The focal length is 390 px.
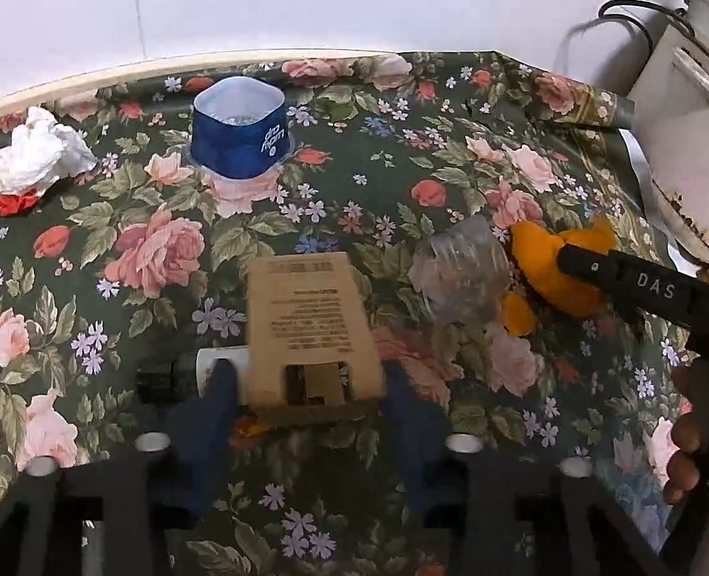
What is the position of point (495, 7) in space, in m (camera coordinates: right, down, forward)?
(0.125, -0.226, 0.241)

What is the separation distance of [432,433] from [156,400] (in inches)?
5.10

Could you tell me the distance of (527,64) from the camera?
0.987 ft

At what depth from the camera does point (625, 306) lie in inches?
6.57

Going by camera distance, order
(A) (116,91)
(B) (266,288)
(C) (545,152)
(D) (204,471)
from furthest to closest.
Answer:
(C) (545,152)
(A) (116,91)
(B) (266,288)
(D) (204,471)

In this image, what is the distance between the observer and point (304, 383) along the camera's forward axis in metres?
0.111

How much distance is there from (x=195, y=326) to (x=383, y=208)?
0.438ft

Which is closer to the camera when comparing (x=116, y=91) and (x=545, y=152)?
(x=116, y=91)

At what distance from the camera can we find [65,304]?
0.536 ft

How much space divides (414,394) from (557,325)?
0.560ft

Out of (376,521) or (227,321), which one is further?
(227,321)

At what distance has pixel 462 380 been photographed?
195 millimetres

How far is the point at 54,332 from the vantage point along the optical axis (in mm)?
155

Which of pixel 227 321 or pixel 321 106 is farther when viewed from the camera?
pixel 321 106

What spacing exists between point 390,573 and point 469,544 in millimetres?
124

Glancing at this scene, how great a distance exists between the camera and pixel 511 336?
0.215 meters

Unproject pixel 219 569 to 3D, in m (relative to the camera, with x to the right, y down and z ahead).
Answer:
(-0.053, 0.122, 0.126)

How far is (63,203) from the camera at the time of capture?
19.0 centimetres

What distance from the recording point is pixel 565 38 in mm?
278

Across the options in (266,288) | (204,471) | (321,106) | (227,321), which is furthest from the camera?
(321,106)

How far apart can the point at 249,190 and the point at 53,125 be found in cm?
14.4

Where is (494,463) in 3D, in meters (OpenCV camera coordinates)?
(0.031, 0.037, 0.073)

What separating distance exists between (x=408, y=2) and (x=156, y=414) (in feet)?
1.011
